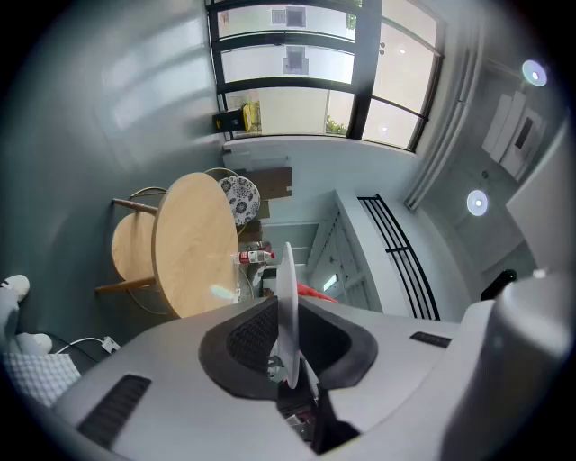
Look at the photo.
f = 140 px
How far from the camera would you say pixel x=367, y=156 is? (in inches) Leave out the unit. 89.6
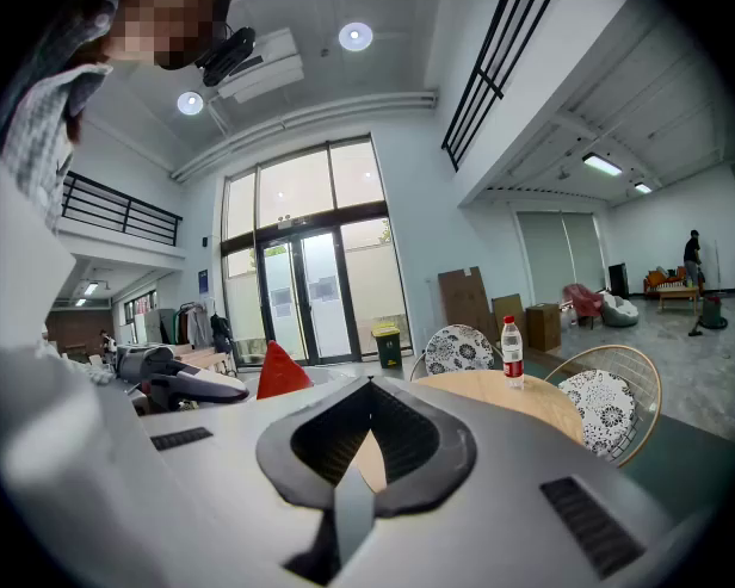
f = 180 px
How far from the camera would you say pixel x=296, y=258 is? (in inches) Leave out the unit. 118.1
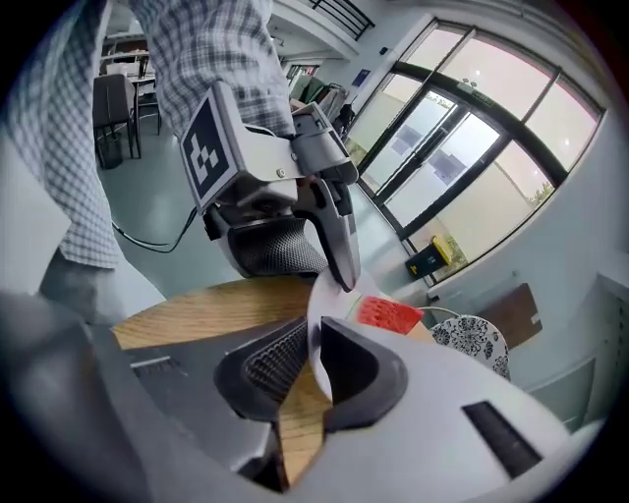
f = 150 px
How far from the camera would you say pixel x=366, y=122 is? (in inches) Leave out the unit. 95.6
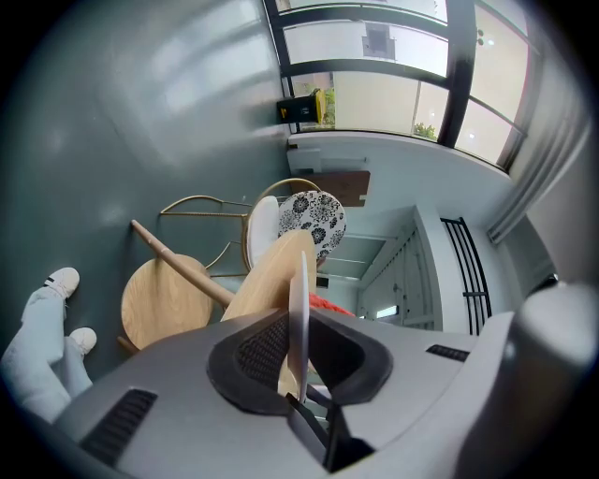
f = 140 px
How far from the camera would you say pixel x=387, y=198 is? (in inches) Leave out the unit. 85.3
